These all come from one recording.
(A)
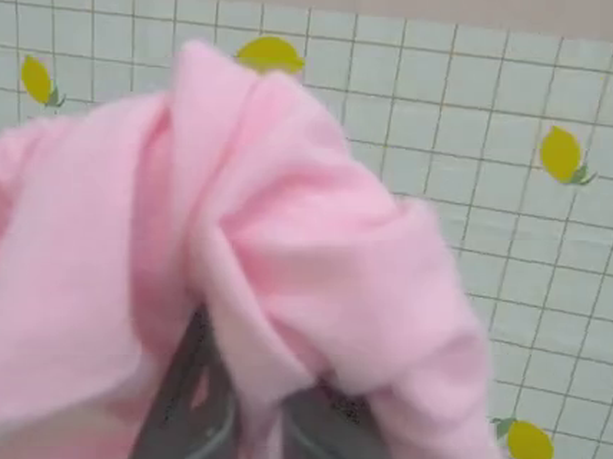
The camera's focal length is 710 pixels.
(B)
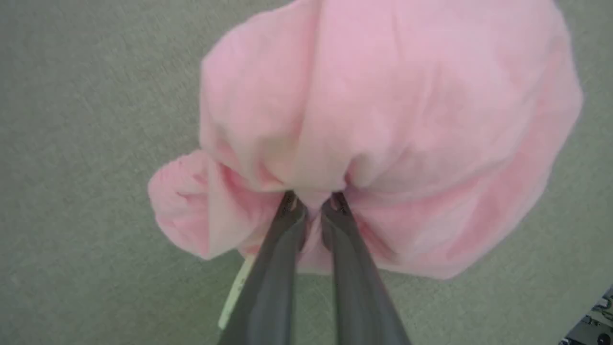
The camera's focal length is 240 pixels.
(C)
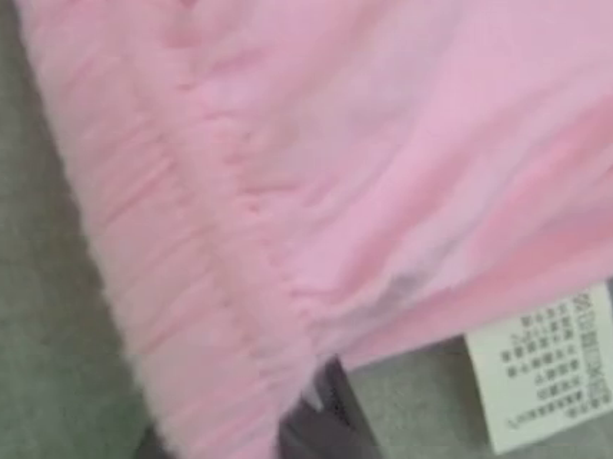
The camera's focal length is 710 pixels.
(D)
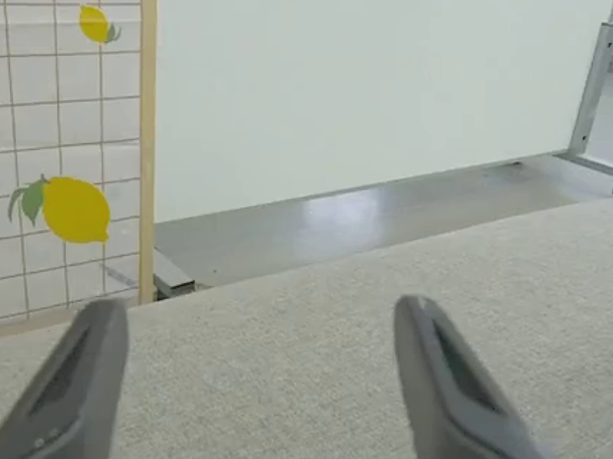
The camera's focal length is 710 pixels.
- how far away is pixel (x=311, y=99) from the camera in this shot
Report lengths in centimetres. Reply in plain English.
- About 118.7 cm.
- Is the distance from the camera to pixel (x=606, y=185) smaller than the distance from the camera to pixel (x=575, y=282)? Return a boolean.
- false
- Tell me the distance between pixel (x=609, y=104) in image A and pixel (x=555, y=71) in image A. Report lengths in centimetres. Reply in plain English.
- The distance is about 6.2 cm.
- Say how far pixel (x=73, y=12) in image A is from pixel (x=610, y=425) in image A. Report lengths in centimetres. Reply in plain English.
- It comes to 77.6 cm.
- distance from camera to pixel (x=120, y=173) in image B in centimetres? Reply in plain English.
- I'd estimate 12.6 cm.
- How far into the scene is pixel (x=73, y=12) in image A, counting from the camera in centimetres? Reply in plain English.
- Roughly 79.3 cm from the viewpoint.
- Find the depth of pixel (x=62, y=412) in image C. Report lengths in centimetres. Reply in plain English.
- Approximately 10.4 cm.
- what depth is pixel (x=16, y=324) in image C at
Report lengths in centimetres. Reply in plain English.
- Its depth is about 10.4 cm.
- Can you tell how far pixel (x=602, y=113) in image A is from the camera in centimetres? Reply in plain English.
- The camera is 73.2 cm from pixel (x=602, y=113) in image A.
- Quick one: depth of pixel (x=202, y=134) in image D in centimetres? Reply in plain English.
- Its depth is about 108.2 cm.
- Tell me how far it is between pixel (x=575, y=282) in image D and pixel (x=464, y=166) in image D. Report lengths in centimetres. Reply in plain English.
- My estimate is 111.9 cm.
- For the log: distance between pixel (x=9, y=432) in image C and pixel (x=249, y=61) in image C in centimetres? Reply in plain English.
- I get 6.8 cm.
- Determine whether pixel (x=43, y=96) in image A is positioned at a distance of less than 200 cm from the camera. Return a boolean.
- true
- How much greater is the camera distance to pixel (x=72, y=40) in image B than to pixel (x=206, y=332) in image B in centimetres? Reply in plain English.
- Approximately 2.4 cm.
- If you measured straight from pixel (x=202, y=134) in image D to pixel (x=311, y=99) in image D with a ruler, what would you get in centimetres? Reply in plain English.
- approx 20.8 cm
